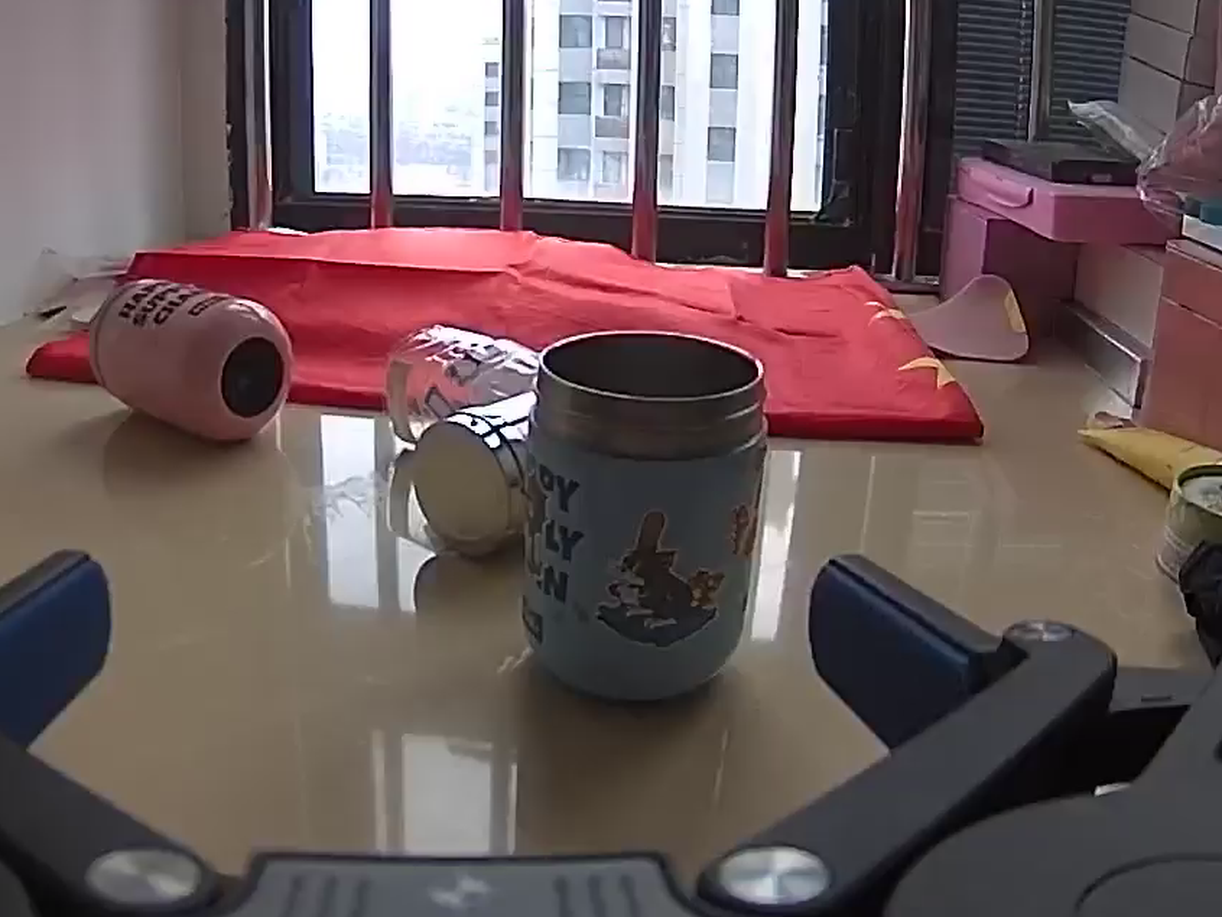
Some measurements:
Q1. Edge to edge, how wide is the blue printed cup?
(A) 5 inches
(B) 3 inches
(C) 2 inches
A1. B

Q2. Compute the real length of the blue printed cup.
(A) 10 inches
(B) 17 inches
(C) 5 inches
A2. C

Q3. Is the red cloth or the blue printed cup the nearer one?
(A) the red cloth
(B) the blue printed cup
A3. B

